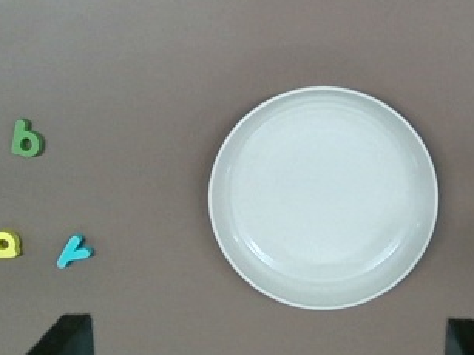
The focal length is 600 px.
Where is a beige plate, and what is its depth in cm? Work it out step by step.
Pixel: (325, 196)
Edges: (209, 198), (439, 198)
Apparent size = 439 - 209 = 230 px
Real size ≈ 19.9 cm
Depth = focal length · real size / apparent size = 600 · 19.9 / 230 = 51.9 cm
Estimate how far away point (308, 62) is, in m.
0.526
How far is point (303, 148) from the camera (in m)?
0.530
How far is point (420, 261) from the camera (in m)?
0.546
